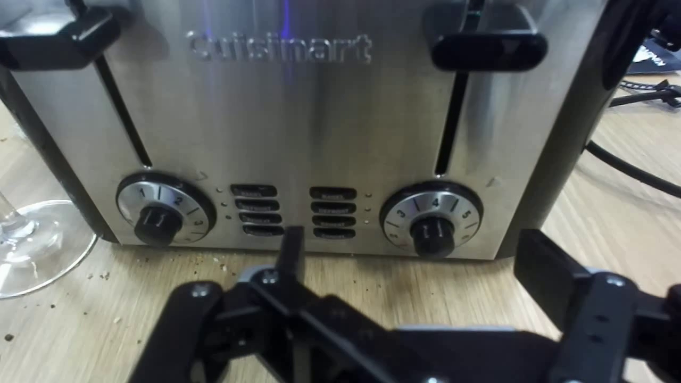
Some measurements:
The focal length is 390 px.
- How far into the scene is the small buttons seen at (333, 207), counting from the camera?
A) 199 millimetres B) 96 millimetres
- A) 199 millimetres
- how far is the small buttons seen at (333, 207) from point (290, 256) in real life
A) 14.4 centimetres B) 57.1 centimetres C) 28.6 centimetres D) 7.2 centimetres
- D) 7.2 centimetres
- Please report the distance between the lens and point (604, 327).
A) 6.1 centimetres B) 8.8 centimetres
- B) 8.8 centimetres
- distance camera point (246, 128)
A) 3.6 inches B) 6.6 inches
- B) 6.6 inches
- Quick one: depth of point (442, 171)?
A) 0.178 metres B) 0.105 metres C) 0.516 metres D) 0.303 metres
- A) 0.178 metres
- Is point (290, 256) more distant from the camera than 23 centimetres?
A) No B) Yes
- A) No
